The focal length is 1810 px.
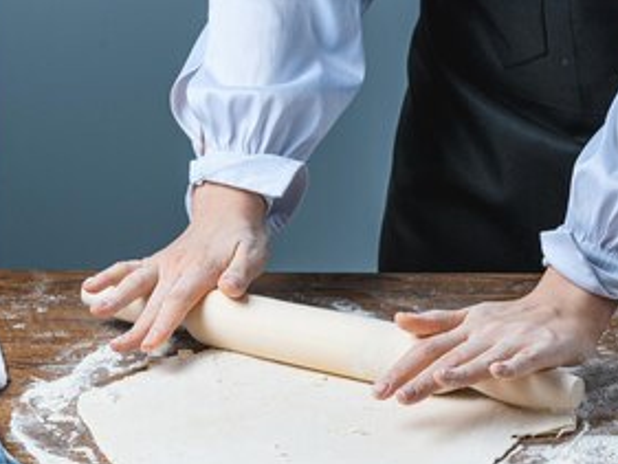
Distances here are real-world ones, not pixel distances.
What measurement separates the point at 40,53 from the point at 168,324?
1202mm

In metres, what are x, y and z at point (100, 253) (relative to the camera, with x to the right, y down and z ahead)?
(-0.30, 0.03, 2.61)

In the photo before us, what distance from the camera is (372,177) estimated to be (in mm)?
2557

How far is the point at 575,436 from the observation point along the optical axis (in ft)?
4.07

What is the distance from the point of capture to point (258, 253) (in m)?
1.45

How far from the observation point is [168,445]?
1.22 metres

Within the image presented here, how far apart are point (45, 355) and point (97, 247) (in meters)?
1.24

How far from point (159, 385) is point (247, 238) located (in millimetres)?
182

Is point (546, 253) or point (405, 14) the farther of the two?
point (405, 14)

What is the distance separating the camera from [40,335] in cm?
140

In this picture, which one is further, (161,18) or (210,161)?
(161,18)

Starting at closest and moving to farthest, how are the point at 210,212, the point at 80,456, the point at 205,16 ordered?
1. the point at 80,456
2. the point at 210,212
3. the point at 205,16

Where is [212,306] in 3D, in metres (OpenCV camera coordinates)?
(-0.07, 0.06, 1.38)

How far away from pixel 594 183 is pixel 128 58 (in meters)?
1.26

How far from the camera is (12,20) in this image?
8.12 feet

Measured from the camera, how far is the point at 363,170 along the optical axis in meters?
2.56

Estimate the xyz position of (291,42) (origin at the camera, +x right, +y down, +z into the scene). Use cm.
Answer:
(-1, -16, 156)

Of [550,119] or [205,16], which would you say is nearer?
[550,119]

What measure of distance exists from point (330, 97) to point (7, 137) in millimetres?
1060

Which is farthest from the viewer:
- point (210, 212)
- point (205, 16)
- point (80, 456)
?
point (205, 16)

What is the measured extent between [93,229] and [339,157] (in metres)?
0.37

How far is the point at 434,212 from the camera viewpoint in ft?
5.94

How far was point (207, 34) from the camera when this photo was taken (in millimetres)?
1595
